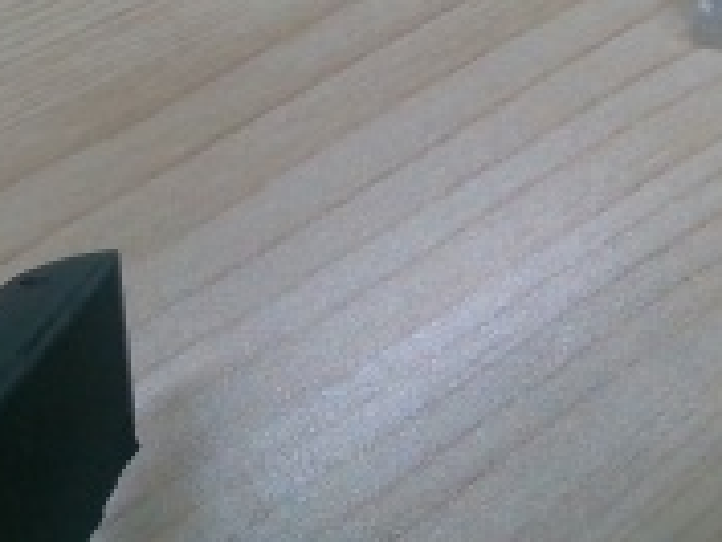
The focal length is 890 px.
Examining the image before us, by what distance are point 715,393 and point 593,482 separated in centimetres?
2.3

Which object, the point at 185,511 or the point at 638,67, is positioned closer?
the point at 185,511

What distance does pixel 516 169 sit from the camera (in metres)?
0.139

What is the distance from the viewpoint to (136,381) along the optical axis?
4.83 inches

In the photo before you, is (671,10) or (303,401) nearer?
(303,401)

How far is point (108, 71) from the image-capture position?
144 mm

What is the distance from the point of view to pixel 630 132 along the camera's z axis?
0.468 ft

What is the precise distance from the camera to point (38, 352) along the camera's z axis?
75mm

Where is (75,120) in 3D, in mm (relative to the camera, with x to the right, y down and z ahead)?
(-45, -24, 140)

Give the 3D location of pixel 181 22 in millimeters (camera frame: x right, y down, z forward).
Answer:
(-30, -42, 149)

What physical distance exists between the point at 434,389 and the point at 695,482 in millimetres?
37

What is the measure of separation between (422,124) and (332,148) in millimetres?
15

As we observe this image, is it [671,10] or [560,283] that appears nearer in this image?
[560,283]

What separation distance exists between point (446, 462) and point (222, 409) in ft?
0.102

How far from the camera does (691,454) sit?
0.396ft

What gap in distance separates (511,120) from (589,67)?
0.059ft

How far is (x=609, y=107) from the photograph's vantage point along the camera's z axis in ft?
0.473

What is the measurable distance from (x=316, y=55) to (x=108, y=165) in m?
0.039

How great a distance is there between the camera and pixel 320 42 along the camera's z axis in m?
0.148

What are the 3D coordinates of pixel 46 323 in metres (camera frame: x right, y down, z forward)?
(-0.028, 0.005, 0.078)

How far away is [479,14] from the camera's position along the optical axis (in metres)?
0.152
